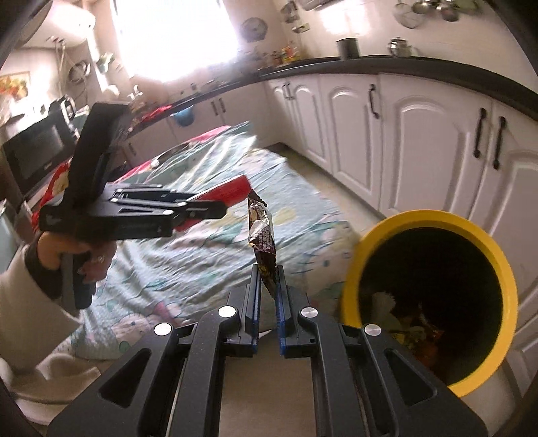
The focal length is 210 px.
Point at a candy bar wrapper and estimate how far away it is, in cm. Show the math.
Pixel: (260, 222)
Edges: (250, 245), (274, 242)
Span in pixels = √((274 - 250)² + (245 - 242)²) = 24 px
Physical span ≈ 1.4 cm
Distance = focal length × physical span / span in pixels = 210 × 1.4 / 24 = 12.2 cm
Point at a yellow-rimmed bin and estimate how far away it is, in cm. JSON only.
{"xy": [436, 260], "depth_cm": 26.1}
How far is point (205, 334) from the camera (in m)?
0.065
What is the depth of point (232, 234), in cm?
25.8
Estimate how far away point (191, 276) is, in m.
0.223
